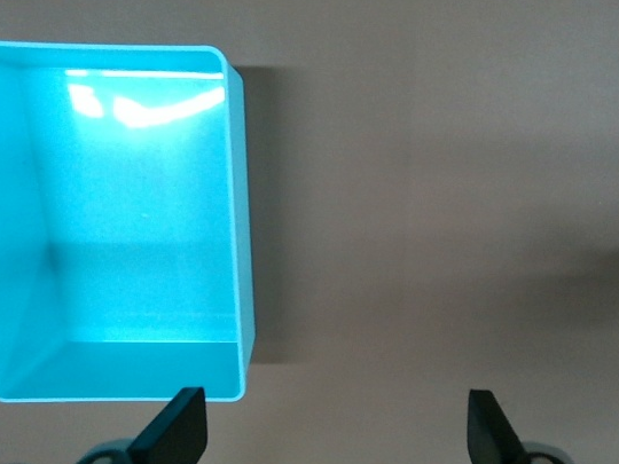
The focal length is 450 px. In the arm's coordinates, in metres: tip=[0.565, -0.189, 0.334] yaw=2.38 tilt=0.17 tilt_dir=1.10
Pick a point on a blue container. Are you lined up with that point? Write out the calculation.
Blue container: at (132, 253)
Going straight down, the gripper lands at: (339, 228)
Error right in the picture ≈ -0.230 m
Error up in the picture ≈ -0.021 m
Picture right, in the arm's axes = (cos(yaw), sin(yaw)) = (cos(2.38), sin(2.38)) = (-0.724, 0.690)
Picture up, in the arm's axes = (-sin(yaw), cos(yaw)) = (-0.690, -0.724)
Move = error right * picture right + error up * picture up = -0.230 * (-0.724, 0.690) + (-0.021) * (-0.690, -0.724) = (0.181, -0.143) m
New position = tip + move = (0.565, -0.189) + (0.181, -0.143) = (0.746, -0.332) m
Distance to move = sqrt(0.181^2 + (-0.143)^2) = 0.231 m
Lined up (within 0.02 m)? 0.231 >= 0.02, so no
